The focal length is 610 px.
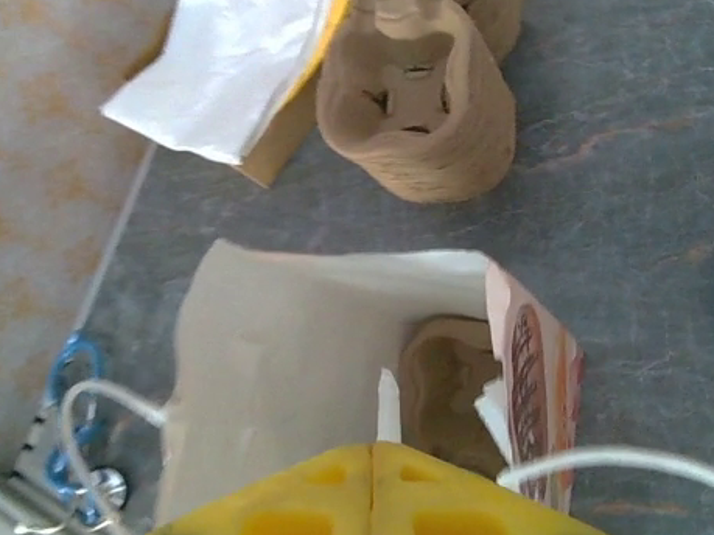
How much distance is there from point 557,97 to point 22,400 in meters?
0.648

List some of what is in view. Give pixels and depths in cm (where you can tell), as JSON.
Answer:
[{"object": "thin white straw", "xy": [386, 414]}, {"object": "open paper bag", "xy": [291, 346], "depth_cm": 29.6}, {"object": "brown tray", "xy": [445, 377], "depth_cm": 41.8}]

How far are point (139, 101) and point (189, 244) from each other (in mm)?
152

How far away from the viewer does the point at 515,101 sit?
0.497m

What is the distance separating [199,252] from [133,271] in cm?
8.7

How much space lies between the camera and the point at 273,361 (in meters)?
0.285

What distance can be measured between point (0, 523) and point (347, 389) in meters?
0.485

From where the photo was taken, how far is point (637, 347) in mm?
411

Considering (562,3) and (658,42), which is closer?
(658,42)

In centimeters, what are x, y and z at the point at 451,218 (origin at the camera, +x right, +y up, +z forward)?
(7.8, 4.0, 49.5)

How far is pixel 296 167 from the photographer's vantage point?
580mm

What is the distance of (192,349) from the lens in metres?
0.241

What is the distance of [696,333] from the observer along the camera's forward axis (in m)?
0.396

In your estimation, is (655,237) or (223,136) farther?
(223,136)

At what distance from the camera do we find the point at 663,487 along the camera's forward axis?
384 mm

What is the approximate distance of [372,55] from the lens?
416mm

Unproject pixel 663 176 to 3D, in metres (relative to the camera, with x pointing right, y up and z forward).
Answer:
(0.222, 0.066, 0.430)

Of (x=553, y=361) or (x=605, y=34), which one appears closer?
(x=553, y=361)
